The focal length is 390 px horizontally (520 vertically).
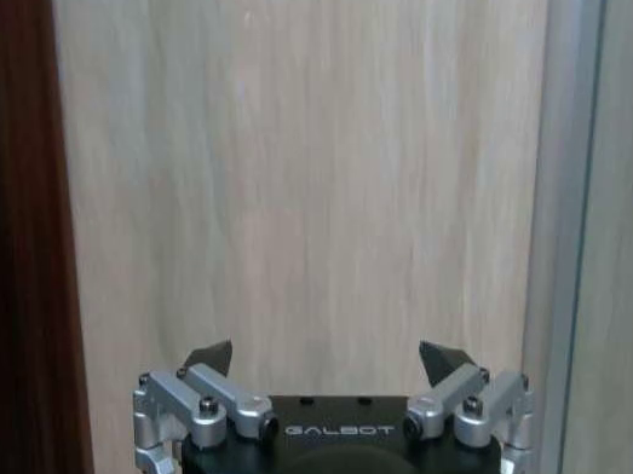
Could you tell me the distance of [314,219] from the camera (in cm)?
41.2

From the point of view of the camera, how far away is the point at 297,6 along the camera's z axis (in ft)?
1.244

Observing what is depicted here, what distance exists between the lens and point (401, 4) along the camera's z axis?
383 millimetres

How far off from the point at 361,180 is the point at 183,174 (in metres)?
0.183

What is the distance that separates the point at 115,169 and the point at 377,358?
1.035ft

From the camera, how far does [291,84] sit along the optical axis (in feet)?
1.278

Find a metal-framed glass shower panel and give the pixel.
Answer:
(625,218)

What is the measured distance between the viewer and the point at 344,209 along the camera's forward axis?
41.2 cm

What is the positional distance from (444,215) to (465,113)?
8.1 centimetres

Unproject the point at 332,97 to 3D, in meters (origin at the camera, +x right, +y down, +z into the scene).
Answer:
(0.016, -0.106, 0.393)

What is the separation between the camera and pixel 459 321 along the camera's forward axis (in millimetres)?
433

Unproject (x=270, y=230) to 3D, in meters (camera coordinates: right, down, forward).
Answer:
(-0.048, -0.006, 0.412)

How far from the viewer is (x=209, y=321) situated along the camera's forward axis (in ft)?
1.394

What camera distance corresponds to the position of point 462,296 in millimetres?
428

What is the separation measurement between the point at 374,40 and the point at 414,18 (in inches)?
1.66
